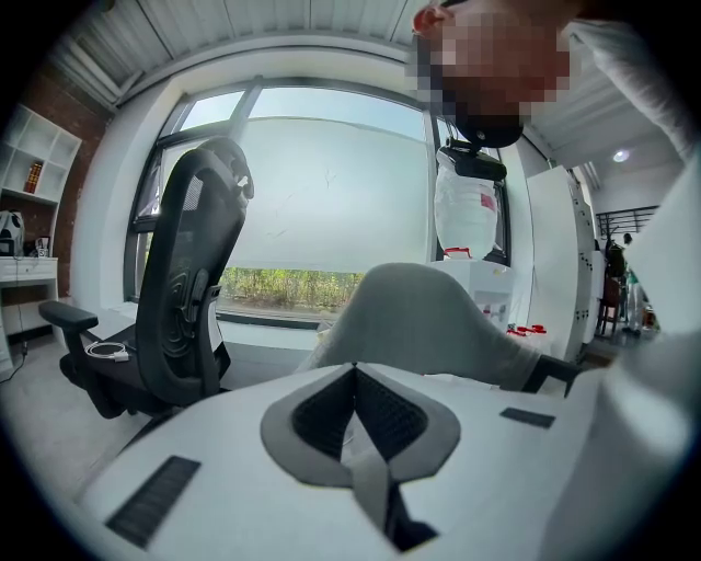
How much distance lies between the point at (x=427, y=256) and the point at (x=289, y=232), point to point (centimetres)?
Around 101.1 cm.
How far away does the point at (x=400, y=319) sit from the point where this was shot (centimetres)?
The depth is 33.6 cm.
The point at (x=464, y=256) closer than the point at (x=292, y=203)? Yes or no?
yes
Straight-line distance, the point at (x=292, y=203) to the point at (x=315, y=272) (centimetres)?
Just about 50.3 cm.
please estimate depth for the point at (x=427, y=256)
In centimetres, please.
Roughly 117.7 cm from the viewpoint.
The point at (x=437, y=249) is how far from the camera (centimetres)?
About 116.0 cm from the camera.
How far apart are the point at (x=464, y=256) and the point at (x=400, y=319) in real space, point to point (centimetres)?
Roughly 43.6 cm.
